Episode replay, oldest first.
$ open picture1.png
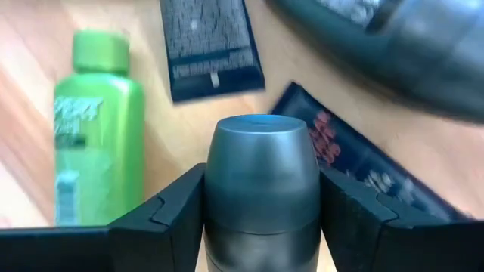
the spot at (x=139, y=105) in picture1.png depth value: 0.108 m
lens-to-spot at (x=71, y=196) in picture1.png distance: 0.100 m
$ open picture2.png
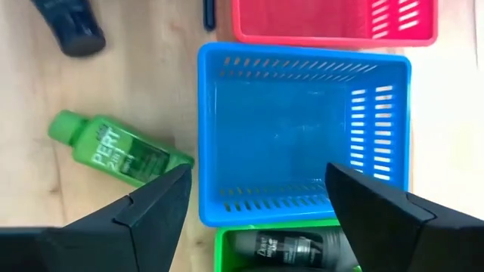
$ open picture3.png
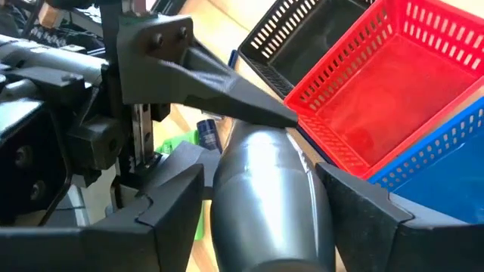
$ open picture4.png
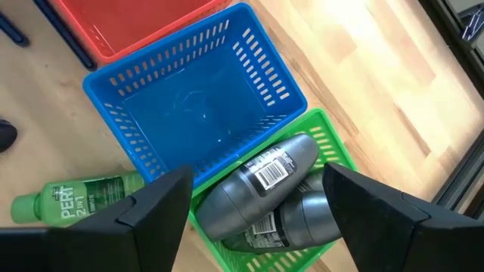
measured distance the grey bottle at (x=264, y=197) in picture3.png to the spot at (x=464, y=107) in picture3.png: 0.211 m
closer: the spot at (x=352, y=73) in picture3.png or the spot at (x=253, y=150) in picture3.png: the spot at (x=253, y=150) in picture3.png
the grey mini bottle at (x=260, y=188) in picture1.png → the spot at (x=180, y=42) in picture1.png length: 0.075 m
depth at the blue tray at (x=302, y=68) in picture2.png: 0.185 m
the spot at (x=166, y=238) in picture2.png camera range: 0.079 m
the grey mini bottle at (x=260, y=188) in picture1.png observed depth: 0.075 m
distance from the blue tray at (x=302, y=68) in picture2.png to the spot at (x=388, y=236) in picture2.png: 0.137 m
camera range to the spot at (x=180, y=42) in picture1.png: 0.110 m
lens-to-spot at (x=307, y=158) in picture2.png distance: 0.226 m
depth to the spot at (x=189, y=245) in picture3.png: 0.086 m
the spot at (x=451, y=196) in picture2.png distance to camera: 0.267 m
